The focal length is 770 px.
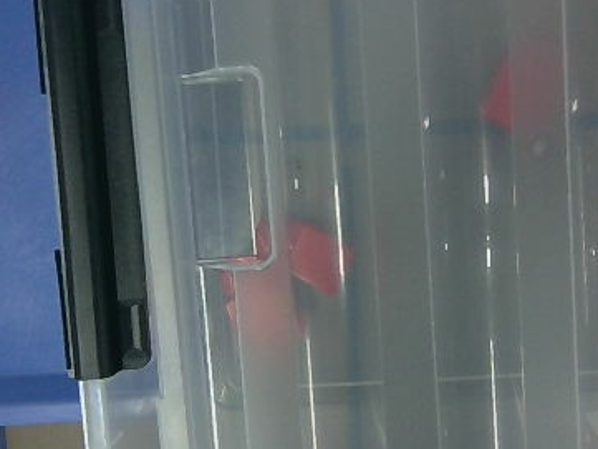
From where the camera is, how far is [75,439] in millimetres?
514

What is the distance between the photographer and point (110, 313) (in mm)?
327

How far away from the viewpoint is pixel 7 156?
49.5 cm

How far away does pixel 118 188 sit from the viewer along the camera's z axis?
0.328 metres

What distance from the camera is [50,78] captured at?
31.7 centimetres

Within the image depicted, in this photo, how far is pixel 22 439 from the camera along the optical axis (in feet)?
1.689

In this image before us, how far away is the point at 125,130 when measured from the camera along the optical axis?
327mm

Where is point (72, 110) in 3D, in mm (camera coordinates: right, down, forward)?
(-93, -47, 317)

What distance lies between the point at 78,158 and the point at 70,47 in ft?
0.147

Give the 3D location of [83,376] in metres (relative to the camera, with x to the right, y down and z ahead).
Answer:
(-0.090, 0.064, 0.324)

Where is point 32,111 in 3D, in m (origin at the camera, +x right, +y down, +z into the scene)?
(-0.169, -0.071, 0.492)

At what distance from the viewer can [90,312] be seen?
32.5 centimetres

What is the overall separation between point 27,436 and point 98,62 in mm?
300

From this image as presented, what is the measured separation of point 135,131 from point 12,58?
0.678ft

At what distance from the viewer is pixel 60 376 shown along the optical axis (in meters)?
0.505
